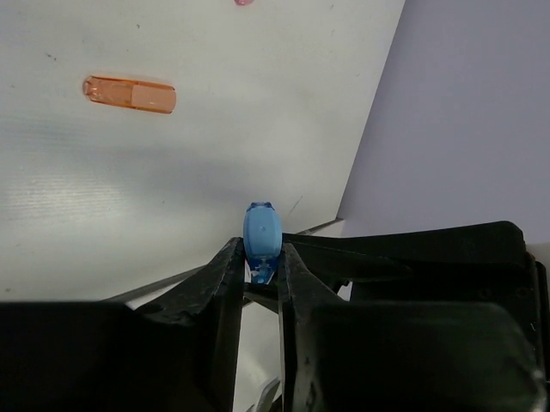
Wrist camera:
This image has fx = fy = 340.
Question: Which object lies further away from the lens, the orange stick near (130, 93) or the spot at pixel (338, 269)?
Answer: orange stick near (130, 93)

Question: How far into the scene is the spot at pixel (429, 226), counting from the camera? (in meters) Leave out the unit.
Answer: 0.78

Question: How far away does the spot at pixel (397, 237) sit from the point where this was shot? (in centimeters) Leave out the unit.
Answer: 17

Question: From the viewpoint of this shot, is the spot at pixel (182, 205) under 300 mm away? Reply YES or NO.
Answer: NO

